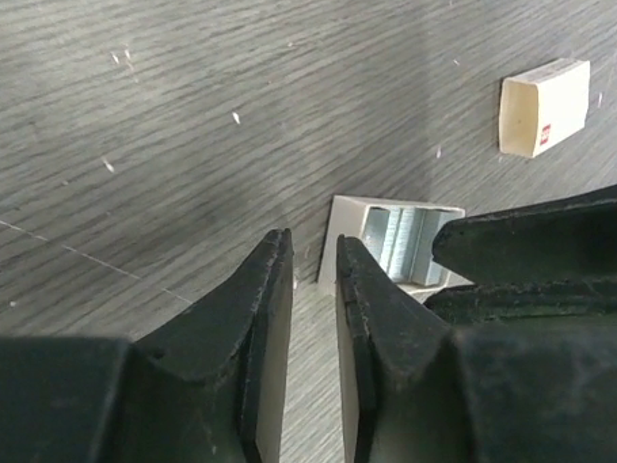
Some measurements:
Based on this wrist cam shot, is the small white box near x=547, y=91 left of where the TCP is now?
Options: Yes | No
No

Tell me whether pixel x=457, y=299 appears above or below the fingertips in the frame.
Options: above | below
below

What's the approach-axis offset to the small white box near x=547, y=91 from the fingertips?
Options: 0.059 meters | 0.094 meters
0.094 meters

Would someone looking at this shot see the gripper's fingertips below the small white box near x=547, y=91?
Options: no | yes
yes

